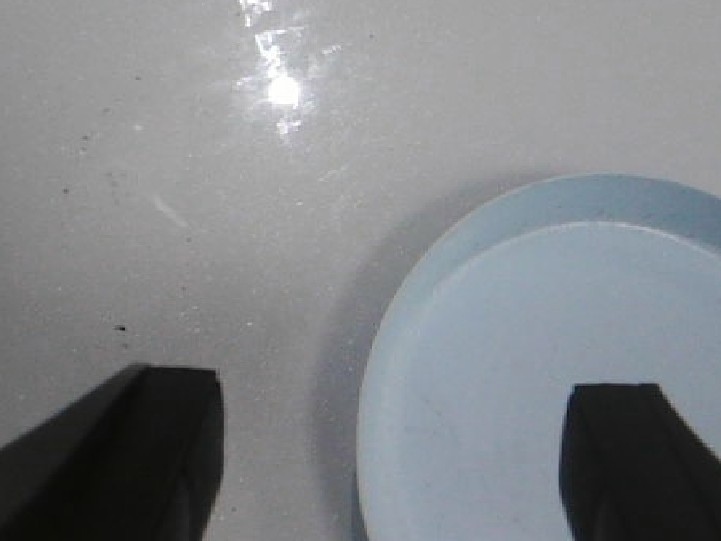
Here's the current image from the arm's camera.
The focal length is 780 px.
real distance the spot at (467, 148) to the spot at (61, 282)	15.3 centimeters
the spot at (215, 93) z-depth	29.9 centimeters
distance from camera to the spot at (295, 495)	25.9 centimeters
camera range to the spot at (311, 292)	27.9 centimeters
